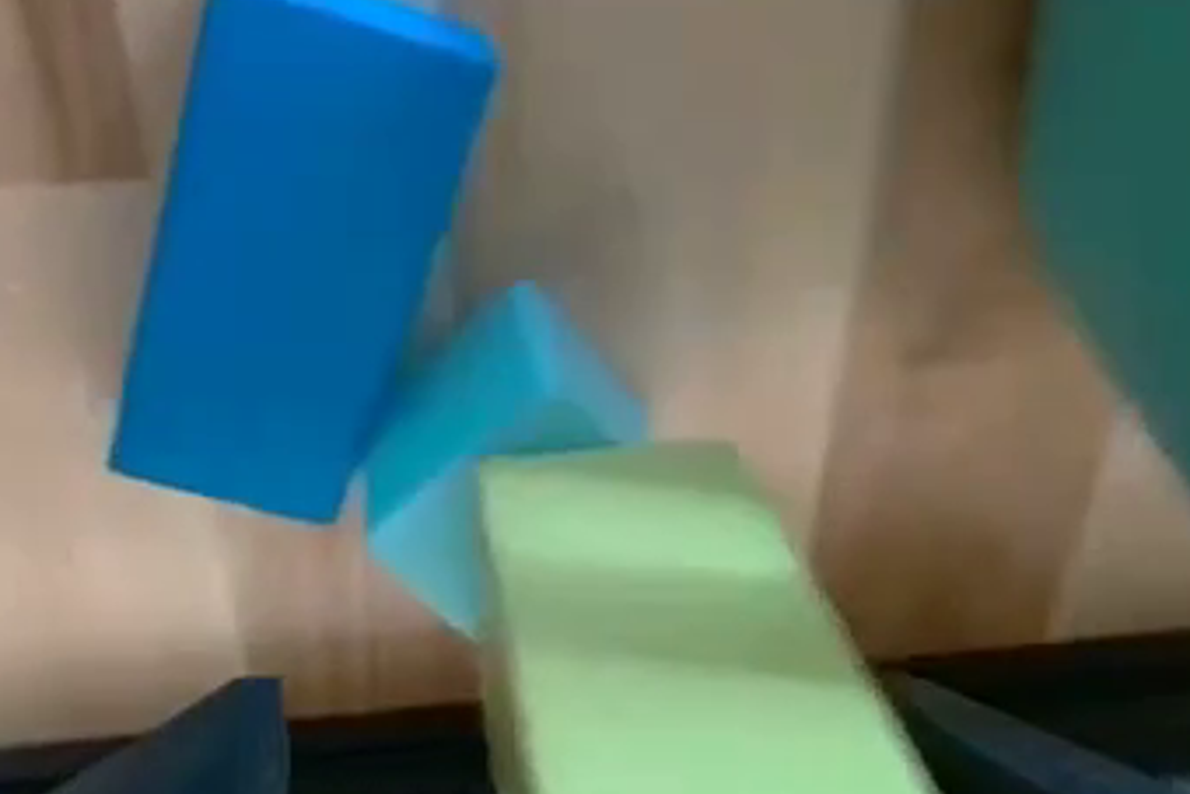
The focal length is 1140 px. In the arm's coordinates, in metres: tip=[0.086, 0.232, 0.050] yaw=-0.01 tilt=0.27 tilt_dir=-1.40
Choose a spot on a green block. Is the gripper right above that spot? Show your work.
Green block: at (719, 785)
Spot straight below the gripper: (592, 720)
Error right in the image ≈ 0.006 m
Error up in the image ≈ 0.013 m (as if seen from straight overhead; perspective puts the point's pixel below the landing spot)
Image right, in the arm's axes = (cos(yaw), sin(yaw)) = (cos(-0.01), sin(-0.01)) = (1.000, -0.010)
Image up, in the arm's axes = (-sin(yaw), cos(yaw)) = (0.010, 1.000)
Move = error right × image right + error up × image up = 0.006 × (1.000, -0.010) + 0.013 × (0.010, 1.000) = (0.006, 0.013) m
New position = tip + move = (0.086, 0.232) + (0.006, 0.013) = (0.092, 0.245) m
Length of the move = √(0.006² + 0.013²) = 0.014 m
Lined up (within 0.02 m)? 0.014 < 0.02, so yes
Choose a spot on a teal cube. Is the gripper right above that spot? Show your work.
Teal cube: at (495, 421)
Spot straight below the gripper: (592, 720)
Error right in the image ≈ -0.008 m
Error up in the image ≈ 0.013 m
Image right, in the arm's axes = (cos(yaw), sin(yaw)) = (cos(-0.01), sin(-0.01)) = (1.000, -0.010)
Image up, in the arm's axes = (-sin(yaw), cos(yaw)) = (0.010, 1.000)
Move = error right × image right + error up × image up = -0.008 × (1.000, -0.010) + 0.013 × (0.010, 1.000) = (-0.008, 0.013) m
New position = tip + move = (0.086, 0.232) + (-0.008, 0.013) = (0.078, 0.245) m
Length of the move = √((-0.008)² + 0.013²) = 0.015 m
Lined up (within 0.02 m)? 0.015 < 0.02, so yes
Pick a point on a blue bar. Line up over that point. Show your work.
Blue bar: at (302, 229)
Spot straight below the gripper: (592, 720)
Error right in the image ≈ -0.029 m
Error up in the image ≈ 0.031 m
Image right, in the arm's axes = (cos(yaw), sin(yaw)) = (cos(-0.01), sin(-0.01)) = (1.000, -0.010)
Image up, in the arm's axes = (-sin(yaw), cos(yaw)) = (0.010, 1.000)
Move = error right × image right + error up × image up = -0.029 × (1.000, -0.010) + 0.031 × (0.010, 1.000) = (-0.029, 0.031) m
New position = tip + move = (0.086, 0.232) + (-0.029, 0.031) = (0.057, 0.263) m
Length of the move = √((-0.029)² + 0.031²) = 0.042 m
Lined up already (within 0.02 m)? 0.042 ≥ 0.02, so no
